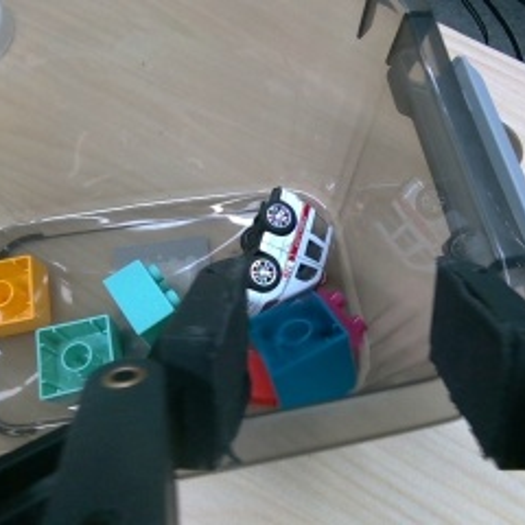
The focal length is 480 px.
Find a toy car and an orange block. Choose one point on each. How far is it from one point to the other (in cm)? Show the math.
Toy car: at (287, 235), depth ≈ 21.8 cm
Orange block: at (3, 285), depth ≈ 22.2 cm
Gap across the image ≈ 13.6 cm
Depth gap = 22.2 - 21.8 = 0.4 cm
Total distance = sqrt(gap across the image^2 + depth gap^2) = sqrt(13.6^2 + 0.4^2) = 13.6 cm
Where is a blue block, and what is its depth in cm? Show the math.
Pixel: (300, 335)
Opposite edges: (269, 369), (347, 334)
Apparent span = sqrt((347 - 269)^2 + (369 - 334)^2) = 85 px
Real span ≈ 3.6 cm
Distance from the camera = focal length * real span / apparent span = 480 * 3.6 / 85 = 20.3 cm
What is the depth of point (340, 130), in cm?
30.0
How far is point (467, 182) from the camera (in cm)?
13.9
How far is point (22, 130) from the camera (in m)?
0.285
